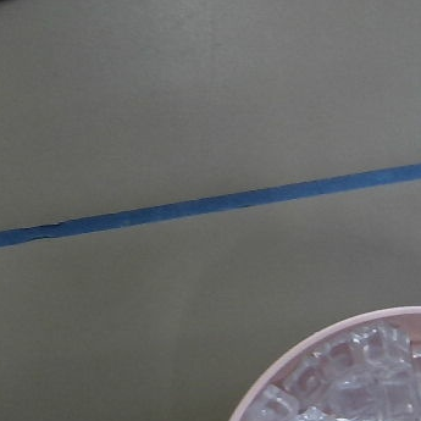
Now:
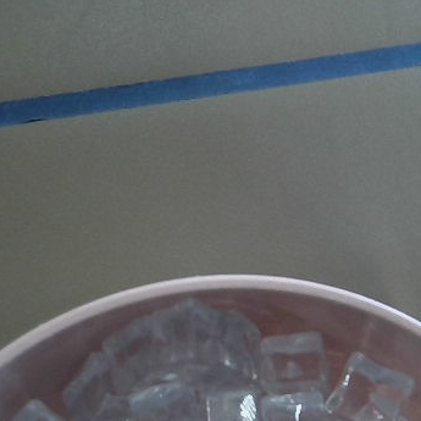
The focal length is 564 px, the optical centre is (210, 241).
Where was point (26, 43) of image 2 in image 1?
[240, 156]
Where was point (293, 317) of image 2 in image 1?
out of view
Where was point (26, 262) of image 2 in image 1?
[241, 299]
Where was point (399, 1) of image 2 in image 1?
out of view
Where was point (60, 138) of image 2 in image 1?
[263, 217]
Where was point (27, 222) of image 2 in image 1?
[242, 272]
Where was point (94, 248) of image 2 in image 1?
[285, 289]
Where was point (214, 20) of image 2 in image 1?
[362, 138]
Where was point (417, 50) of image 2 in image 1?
out of view
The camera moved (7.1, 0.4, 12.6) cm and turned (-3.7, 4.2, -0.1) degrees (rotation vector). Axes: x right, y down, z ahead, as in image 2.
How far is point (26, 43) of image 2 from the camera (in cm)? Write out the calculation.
Match in image 1: (240, 156)
Lens distortion: small
Corrected for the turn = (240, 156) rotated by (3.7, -4.2, 0.1) degrees = (199, 118)
Parallax in x = 199 - 26 = 173 px
Pixels from centre = 199 - 210 = -11 px
Depth = (focal length * move right - pixels from centre * move ahead) / parallax = (564 * 7.1 - (-11) * 12.6) / 173 = (4004.4 - (-138.6)) / 173 = 4143 / 173 = 23.9 cm
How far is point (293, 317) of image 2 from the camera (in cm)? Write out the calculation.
Match in image 1: out of view, so can't triangulate
Estimated depth ≈ 19.0 cm
